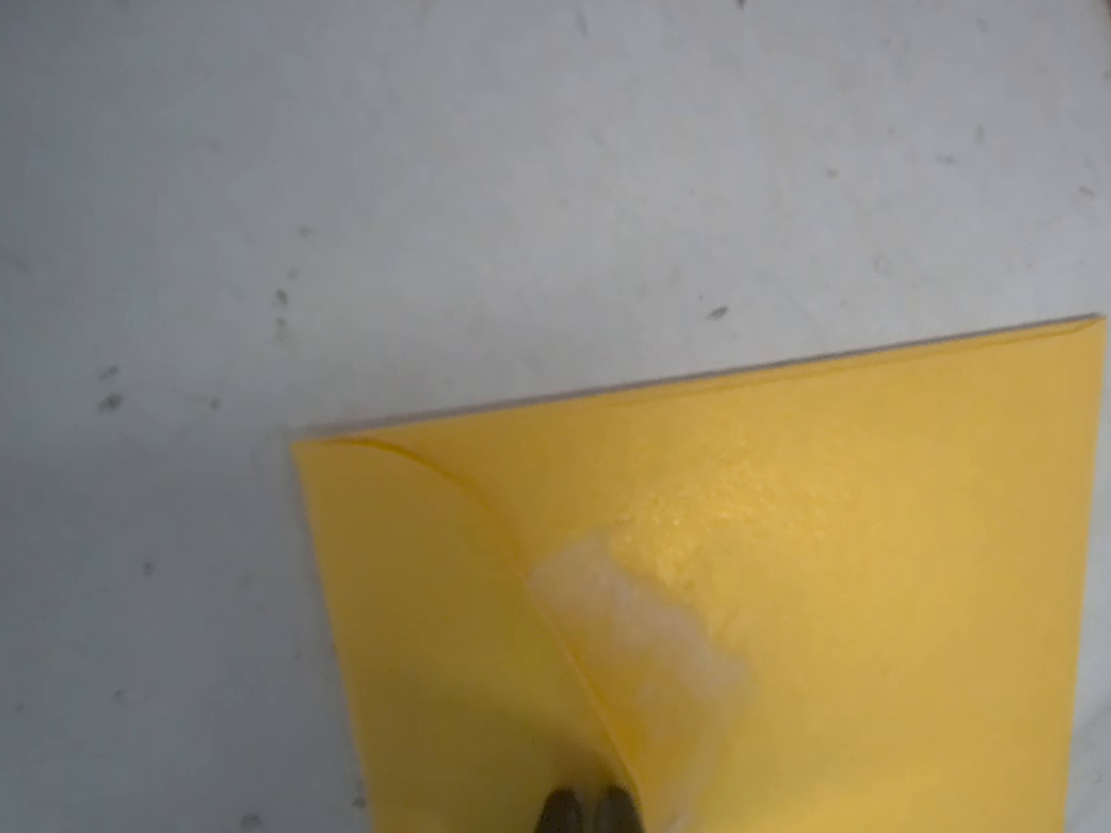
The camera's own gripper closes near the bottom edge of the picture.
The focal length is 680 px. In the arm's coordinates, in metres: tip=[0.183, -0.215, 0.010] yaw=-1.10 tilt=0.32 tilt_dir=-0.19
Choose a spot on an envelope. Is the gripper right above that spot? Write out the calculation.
Envelope: at (851, 684)
Where the gripper would land: (597, 827)
Error right in the image ~ 0.035 m
Error up in the image ~ 0.019 m
Image right, in the arm's axes = (cos(yaw), sin(yaw)) = (cos(-1.10), sin(-1.10)) = (0.454, -0.891)
Image up, in the arm's axes = (-sin(yaw), cos(yaw)) = (0.891, 0.454)
Move = error right * image right + error up * image up = 0.035 * (0.454, -0.891) + 0.019 * (0.891, 0.454) = (0.033, -0.023) m
Target = tip + move = (0.183, -0.215) + (0.033, -0.023) = (0.216, -0.238) m
Length of the move = sqrt(0.033**2 + (-0.023)**2) = 0.040 m
Lined up (within 0.02 m)? 0.040 >= 0.02, so no
